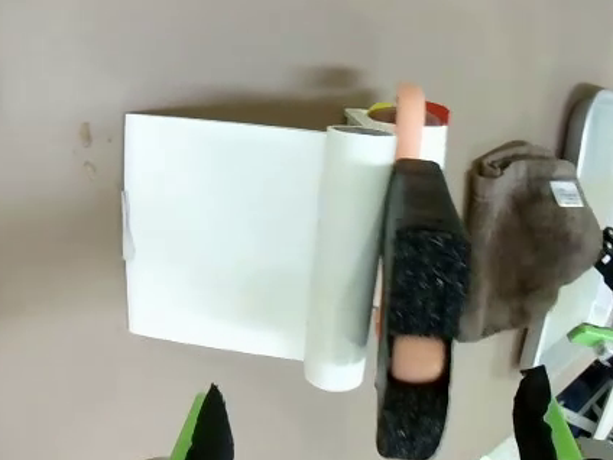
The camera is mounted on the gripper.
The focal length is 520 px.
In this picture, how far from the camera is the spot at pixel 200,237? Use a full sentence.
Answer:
The estimated depth of the spot at pixel 200,237 from the camera is 21.7 centimetres.
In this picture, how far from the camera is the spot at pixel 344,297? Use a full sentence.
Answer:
The estimated depth of the spot at pixel 344,297 from the camera is 20.0 centimetres.
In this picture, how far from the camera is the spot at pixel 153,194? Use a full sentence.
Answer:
The estimated depth of the spot at pixel 153,194 from the camera is 21.5 centimetres.
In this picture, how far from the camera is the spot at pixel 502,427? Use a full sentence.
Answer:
The estimated depth of the spot at pixel 502,427 from the camera is 61.7 centimetres.
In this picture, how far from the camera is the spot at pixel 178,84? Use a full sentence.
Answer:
The estimated depth of the spot at pixel 178,84 from the camera is 22.0 centimetres.
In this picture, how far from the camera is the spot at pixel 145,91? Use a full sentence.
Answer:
The estimated depth of the spot at pixel 145,91 from the camera is 21.1 centimetres.
